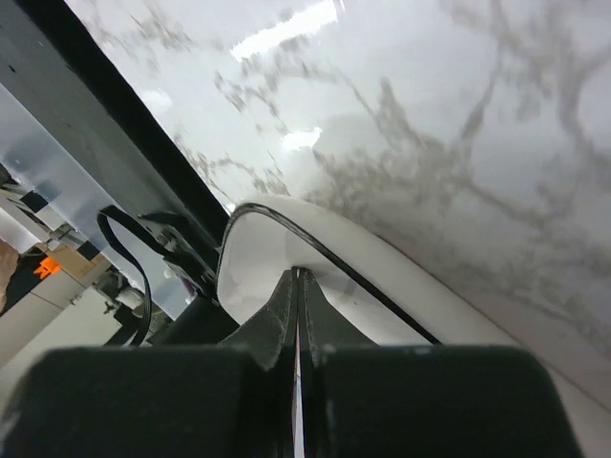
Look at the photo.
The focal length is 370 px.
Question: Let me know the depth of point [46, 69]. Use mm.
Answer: 179 mm

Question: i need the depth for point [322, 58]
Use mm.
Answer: 83 mm

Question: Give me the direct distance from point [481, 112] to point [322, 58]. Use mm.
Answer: 36 mm

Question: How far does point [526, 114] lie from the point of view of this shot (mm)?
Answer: 65 mm

